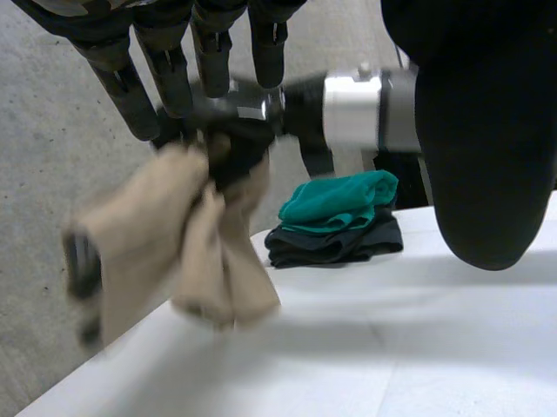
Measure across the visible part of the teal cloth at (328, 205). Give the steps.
Physical size ≈ 22.6 cm
Edges: (280, 213), (394, 195)
Size in pixels = √((394 − 280)² + (213 − 195)²) = 115 px
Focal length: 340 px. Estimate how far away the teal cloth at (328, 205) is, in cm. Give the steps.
Distance from the camera = focal length × physical size ÷ size in pixels = 340 × 22.6 ÷ 115 = 66.8 cm
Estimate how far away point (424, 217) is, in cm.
68.7
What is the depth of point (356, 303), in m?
0.48
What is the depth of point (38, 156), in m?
0.60
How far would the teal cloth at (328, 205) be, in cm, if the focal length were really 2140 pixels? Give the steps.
Distance from the camera = focal length × physical size ÷ size in pixels = 2140 × 22.6 ÷ 115 = 420.6 cm
